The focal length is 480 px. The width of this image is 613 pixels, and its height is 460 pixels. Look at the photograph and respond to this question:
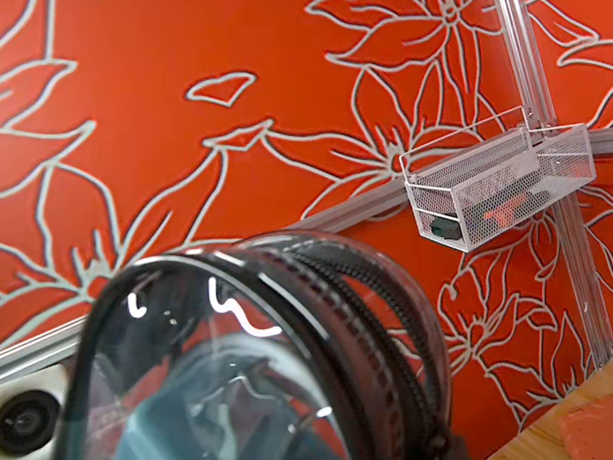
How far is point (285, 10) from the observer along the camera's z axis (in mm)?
673

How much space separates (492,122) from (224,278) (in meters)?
0.756

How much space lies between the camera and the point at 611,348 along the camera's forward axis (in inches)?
32.23

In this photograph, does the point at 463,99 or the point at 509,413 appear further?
the point at 509,413

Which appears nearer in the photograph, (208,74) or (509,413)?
(208,74)

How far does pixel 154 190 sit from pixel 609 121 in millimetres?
646

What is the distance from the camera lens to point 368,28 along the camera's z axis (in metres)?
0.700

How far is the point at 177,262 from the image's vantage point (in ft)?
0.373

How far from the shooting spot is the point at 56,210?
64.2 centimetres

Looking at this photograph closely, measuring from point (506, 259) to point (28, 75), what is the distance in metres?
0.699

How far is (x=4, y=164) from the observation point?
630mm

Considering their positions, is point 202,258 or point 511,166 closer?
point 202,258

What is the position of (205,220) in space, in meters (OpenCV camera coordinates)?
(-0.119, -0.014, 0.675)

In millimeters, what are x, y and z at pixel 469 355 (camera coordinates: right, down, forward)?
(277, 200, 785)

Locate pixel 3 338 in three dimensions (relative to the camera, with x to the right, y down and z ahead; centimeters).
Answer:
(-31.1, 10.5, 64.1)

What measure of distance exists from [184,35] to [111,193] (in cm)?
19.9

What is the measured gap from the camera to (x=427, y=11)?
2.357 feet

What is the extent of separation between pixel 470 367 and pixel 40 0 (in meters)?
0.746

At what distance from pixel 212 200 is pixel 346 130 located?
0.662 feet

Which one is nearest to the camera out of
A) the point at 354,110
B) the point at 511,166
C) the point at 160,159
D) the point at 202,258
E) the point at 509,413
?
the point at 202,258

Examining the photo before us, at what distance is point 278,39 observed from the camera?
2.214 feet

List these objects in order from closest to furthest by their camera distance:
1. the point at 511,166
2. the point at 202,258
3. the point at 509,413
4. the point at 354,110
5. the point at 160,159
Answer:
the point at 202,258 → the point at 511,166 → the point at 160,159 → the point at 354,110 → the point at 509,413

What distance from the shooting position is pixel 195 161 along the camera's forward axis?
2.190 ft
